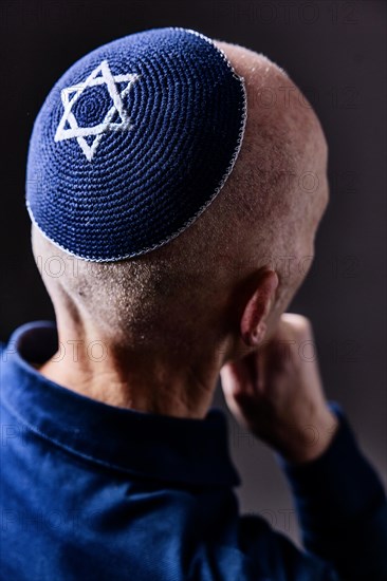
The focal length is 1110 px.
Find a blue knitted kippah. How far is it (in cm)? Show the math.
Location: (134, 144)
Edges: (54, 243), (215, 47)
Span in pixels = √((215 - 54)² + (243 - 47)²) = 254 px
Real span ≈ 15.5 cm
Distance from the camera = focal length × real span / span in pixels = 1110 × 15.5 / 254 = 67.7 cm
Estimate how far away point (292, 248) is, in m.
0.744
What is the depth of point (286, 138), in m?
0.708
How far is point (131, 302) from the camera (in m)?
0.708
